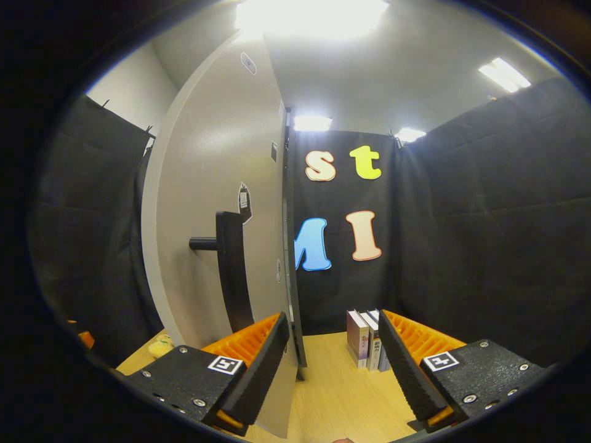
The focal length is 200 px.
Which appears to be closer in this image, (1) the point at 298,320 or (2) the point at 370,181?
(1) the point at 298,320

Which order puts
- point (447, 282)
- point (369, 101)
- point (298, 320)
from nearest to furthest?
point (298, 320) < point (447, 282) < point (369, 101)

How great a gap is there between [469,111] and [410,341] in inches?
43.04

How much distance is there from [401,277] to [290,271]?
2.586ft

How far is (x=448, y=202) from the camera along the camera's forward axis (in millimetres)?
699

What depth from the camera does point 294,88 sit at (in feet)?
5.77

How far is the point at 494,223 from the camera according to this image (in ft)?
1.52

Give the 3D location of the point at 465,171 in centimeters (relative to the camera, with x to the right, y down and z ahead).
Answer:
(72.6, -26.0, 59.9)

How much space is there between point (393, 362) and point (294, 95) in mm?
2530

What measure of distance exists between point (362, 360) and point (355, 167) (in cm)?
107.2

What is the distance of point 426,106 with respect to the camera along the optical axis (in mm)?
1612

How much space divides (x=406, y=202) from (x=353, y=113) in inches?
72.51

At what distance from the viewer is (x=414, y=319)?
77.3 cm

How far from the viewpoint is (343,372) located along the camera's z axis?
488 millimetres

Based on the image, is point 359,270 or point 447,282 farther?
point 359,270

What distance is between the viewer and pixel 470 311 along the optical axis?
0.49m

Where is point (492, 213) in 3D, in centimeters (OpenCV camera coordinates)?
(74.7, -4.5, 47.7)

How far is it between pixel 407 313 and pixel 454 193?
0.74 m

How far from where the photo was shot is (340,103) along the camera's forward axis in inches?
76.00

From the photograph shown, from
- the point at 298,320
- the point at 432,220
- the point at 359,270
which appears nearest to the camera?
the point at 298,320

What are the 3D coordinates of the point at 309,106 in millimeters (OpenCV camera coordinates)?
(108, -1617, 2075)

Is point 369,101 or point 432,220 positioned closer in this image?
point 432,220

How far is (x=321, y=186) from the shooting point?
1033mm
